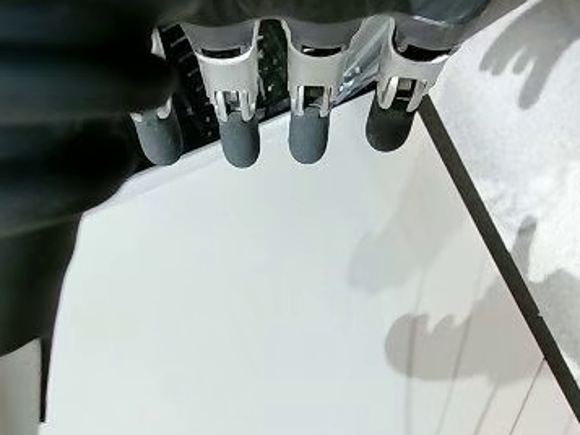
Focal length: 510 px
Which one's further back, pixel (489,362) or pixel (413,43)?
Probably pixel (489,362).
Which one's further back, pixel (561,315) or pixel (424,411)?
Probably pixel (561,315).
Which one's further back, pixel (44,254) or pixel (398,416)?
Probably pixel (398,416).
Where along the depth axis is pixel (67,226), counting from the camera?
61 millimetres from the camera.
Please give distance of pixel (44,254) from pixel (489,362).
About 729 millimetres.
